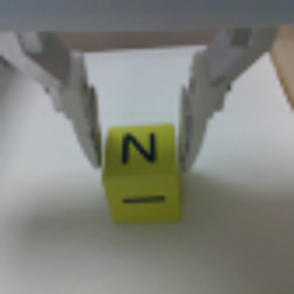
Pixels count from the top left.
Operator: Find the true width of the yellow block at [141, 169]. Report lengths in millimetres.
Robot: 32mm
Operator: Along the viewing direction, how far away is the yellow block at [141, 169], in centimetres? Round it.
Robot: 16cm
